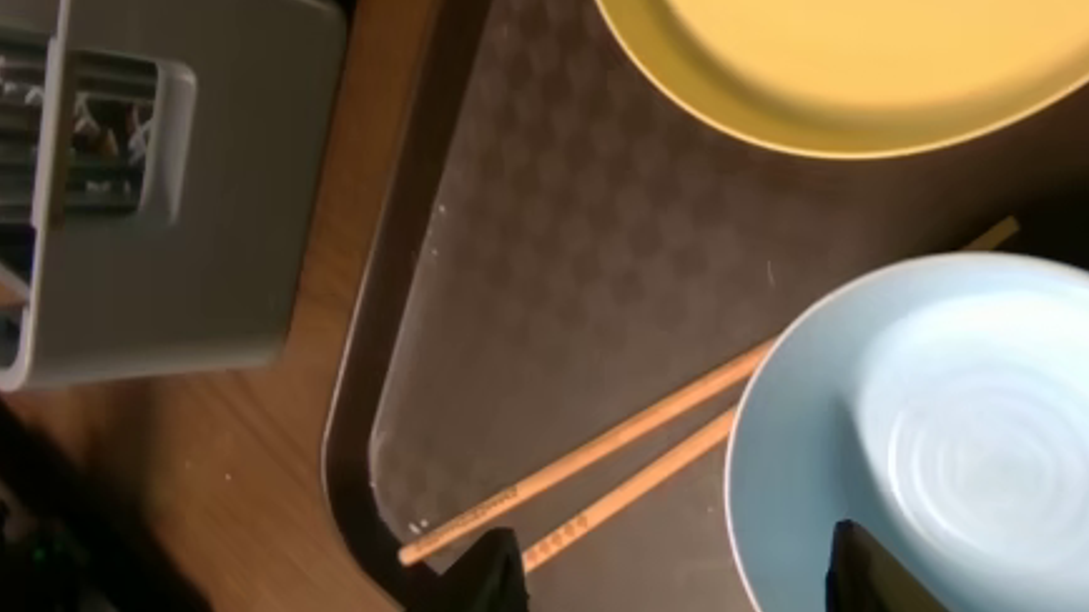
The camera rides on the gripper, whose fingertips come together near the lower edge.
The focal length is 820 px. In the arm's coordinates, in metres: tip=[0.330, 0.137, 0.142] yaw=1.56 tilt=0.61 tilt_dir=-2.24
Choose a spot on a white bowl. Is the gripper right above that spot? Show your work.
White bowl: at (994, 412)
Spot straight below the gripper: (920, 395)
Offset right in the image ≈ 0.019 m
Offset up in the image ≈ -0.003 m
Image right, in the arm's axes = (cos(yaw), sin(yaw)) = (cos(1.56), sin(1.56)) = (0.011, 1.000)
Image up, in the arm's axes = (-sin(yaw), cos(yaw)) = (-1.000, 0.011)
Move = offset right * image right + offset up * image up = 0.019 * (0.011, 1.000) + (-0.003) * (-1.000, 0.011) = (0.003, 0.019) m
New position = tip + move = (0.330, 0.137) + (0.003, 0.019) = (0.333, 0.156) m
Distance to move = sqrt(0.003^2 + 0.019^2) = 0.019 m
Lined up (within 0.02 m)? 0.019 < 0.02, so yes
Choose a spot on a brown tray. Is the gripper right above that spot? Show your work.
Brown tray: at (608, 242)
Spot straight below the gripper: (920, 395)
Offset right in the image ≈ -0.104 m
Offset up in the image ≈ 0.041 m
Image right, in the arm's axes = (cos(yaw), sin(yaw)) = (cos(1.56), sin(1.56)) = (0.011, 1.000)
Image up, in the arm's axes = (-sin(yaw), cos(yaw)) = (-1.000, 0.011)
Move = offset right * image right + offset up * image up = -0.104 * (0.011, 1.000) + 0.041 * (-1.000, 0.011) = (-0.042, -0.104) m
New position = tip + move = (0.330, 0.137) + (-0.042, -0.104) = (0.288, 0.033) m
Distance to move = sqrt((-0.042)^2 + (-0.104)^2) = 0.112 m
Lined up (within 0.02 m)? 0.112 >= 0.02, so no
